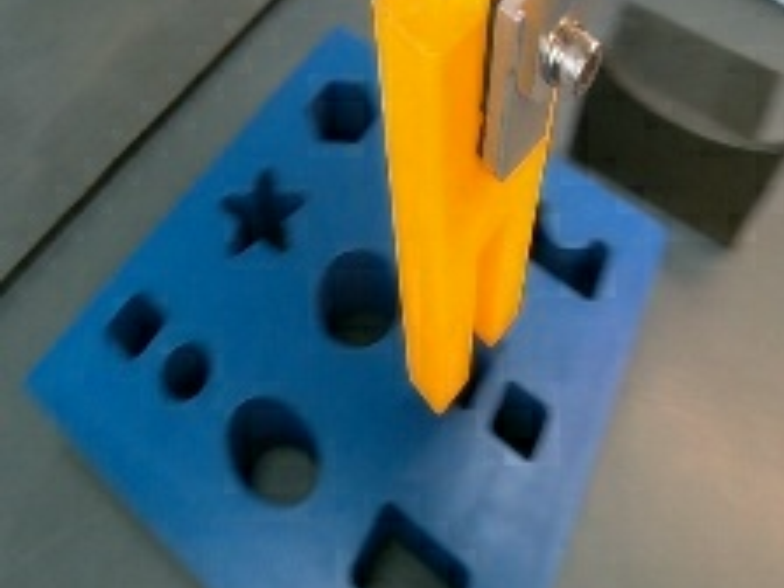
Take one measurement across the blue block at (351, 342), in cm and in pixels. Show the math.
True size ≈ 22.7 cm
Endpoints: (184, 196), (569, 533)
Size in pixels = √((569 - 184)² + (533 - 196)²) = 512 px
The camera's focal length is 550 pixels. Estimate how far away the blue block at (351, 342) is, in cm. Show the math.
Distance = focal length · true size / size in pixels = 550 · 22.7 / 512 = 24.4 cm
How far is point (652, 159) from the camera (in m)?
0.35
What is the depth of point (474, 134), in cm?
13.8
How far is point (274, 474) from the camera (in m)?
0.28
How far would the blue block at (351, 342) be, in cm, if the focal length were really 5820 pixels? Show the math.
Distance = focal length · true size / size in pixels = 5820 · 22.7 / 512 = 258.0 cm
